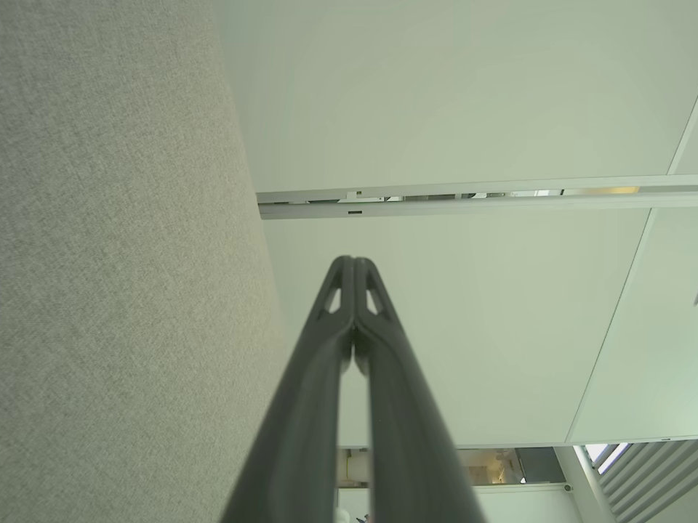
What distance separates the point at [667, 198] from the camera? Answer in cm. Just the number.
83.5
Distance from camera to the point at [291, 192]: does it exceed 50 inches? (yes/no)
no
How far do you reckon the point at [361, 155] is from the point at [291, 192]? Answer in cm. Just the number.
19.4
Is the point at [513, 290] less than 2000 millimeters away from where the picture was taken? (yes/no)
yes
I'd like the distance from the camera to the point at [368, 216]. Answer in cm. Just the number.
89.6
